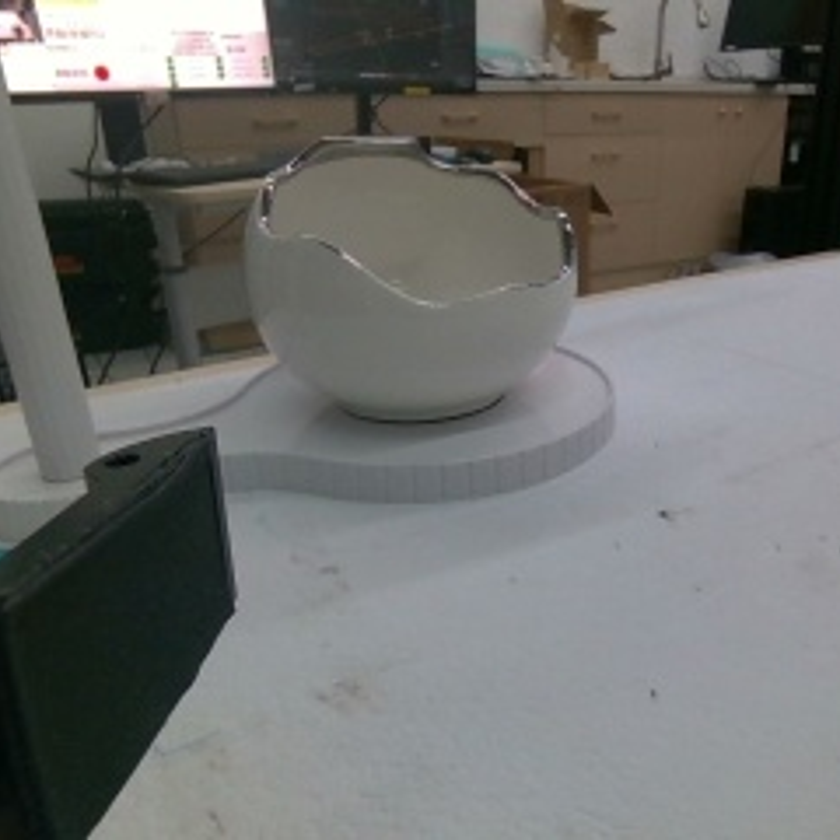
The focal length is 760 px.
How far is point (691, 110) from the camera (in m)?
3.017
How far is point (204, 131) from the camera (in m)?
2.195
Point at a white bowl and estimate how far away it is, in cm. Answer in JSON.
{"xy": [407, 257], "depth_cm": 35.6}
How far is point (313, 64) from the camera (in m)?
1.659
